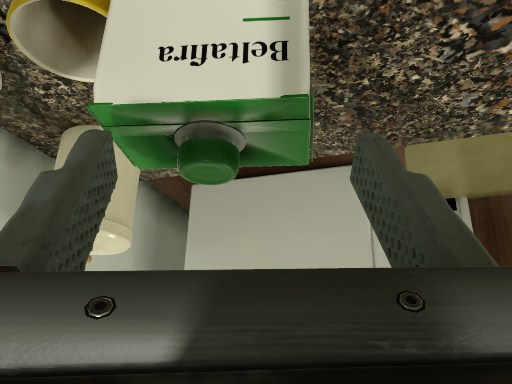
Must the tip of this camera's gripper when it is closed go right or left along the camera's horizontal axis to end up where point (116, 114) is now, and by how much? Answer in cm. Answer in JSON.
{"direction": "left", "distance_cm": 5.0}

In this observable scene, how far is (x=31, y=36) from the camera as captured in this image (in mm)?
297

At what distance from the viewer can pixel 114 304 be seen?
0.229ft

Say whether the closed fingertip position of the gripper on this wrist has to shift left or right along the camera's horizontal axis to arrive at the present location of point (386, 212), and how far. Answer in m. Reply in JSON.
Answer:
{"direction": "right", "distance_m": 0.046}

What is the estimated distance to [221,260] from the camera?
0.757m

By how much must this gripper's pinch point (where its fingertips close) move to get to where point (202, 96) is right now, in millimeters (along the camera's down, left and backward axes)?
(-24, 14, -9)

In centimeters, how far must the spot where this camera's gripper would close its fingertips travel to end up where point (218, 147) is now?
2.2

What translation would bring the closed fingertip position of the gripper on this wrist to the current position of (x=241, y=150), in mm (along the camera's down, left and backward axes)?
(-6, 0, -42)

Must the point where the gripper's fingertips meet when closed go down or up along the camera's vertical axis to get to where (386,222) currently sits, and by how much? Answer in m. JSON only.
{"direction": "down", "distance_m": 0.023}

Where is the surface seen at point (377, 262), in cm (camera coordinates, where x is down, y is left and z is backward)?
(10.7, -18.4, -67.0)

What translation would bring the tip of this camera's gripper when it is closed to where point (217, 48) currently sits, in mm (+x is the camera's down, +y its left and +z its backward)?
(-45, 9, -17)

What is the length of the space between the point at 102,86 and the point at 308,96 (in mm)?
84

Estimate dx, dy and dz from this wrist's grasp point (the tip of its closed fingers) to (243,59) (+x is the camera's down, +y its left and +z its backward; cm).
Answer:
(-4.0, -0.2, -1.3)

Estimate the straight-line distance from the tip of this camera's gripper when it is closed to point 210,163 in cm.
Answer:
2.2

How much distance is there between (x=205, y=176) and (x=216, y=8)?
7.2 cm

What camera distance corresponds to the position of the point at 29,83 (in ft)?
1.580

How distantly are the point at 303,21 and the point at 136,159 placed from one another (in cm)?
10.3

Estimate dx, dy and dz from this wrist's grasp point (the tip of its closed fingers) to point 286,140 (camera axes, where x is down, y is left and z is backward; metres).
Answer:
(-0.010, -0.021, -0.034)

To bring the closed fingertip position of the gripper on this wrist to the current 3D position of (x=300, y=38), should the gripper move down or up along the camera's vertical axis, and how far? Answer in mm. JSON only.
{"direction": "up", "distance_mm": 48}

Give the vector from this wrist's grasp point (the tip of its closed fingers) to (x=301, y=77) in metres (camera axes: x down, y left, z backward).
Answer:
(-0.031, -0.025, -0.008)
